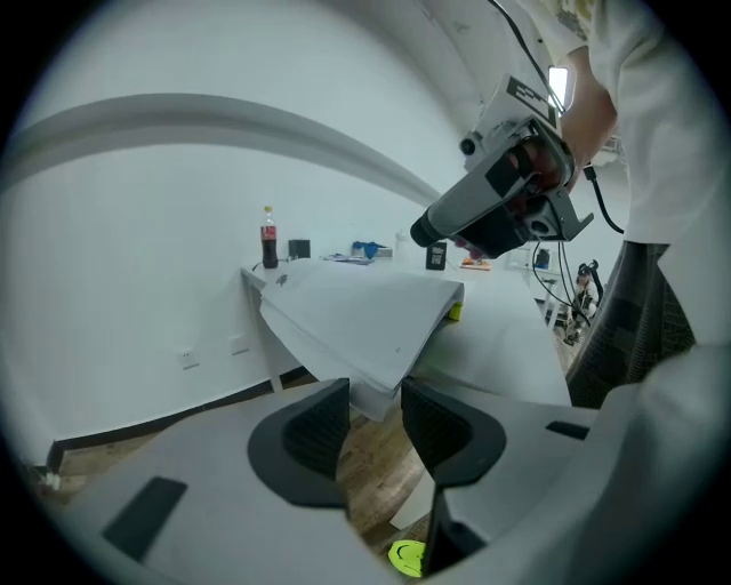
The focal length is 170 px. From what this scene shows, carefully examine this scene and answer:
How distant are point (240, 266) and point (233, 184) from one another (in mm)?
390

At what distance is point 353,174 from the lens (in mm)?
1060

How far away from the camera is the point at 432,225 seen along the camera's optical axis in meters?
0.10

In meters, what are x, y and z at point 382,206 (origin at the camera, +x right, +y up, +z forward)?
(0.091, 0.711, 1.327)

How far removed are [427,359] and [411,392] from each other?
4.1cm

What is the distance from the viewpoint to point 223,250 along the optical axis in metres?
0.63

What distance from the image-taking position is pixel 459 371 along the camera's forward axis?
0.11 metres

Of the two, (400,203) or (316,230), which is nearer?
(316,230)

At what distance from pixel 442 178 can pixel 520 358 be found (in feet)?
7.31

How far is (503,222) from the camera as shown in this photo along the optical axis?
0.14 metres

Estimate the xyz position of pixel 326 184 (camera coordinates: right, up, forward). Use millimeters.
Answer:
(-274, 663, 938)

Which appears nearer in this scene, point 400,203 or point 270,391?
point 270,391

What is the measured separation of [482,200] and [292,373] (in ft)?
3.94

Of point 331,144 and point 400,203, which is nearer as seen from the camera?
point 331,144

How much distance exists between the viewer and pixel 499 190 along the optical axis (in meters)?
0.08

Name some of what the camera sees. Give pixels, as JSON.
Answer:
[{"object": "book", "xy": [366, 314]}]

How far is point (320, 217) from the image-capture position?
0.97 m

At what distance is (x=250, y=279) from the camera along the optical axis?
21.35 inches
